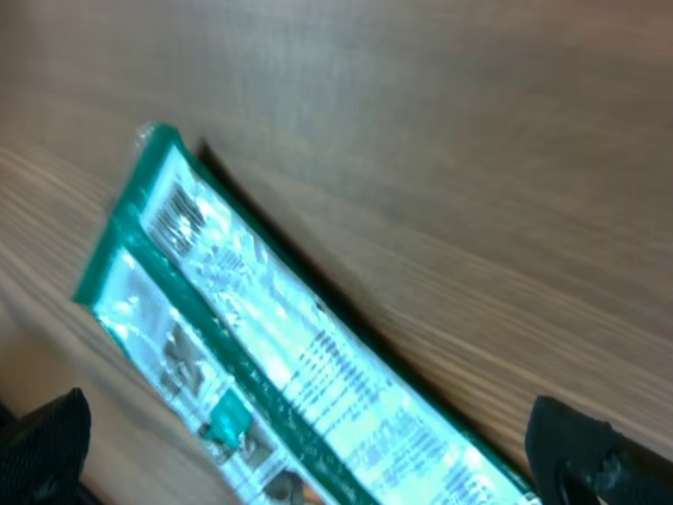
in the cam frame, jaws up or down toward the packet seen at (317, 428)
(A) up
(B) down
B
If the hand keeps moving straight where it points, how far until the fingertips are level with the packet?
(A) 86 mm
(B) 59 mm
A
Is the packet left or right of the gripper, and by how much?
4 mm to the right.
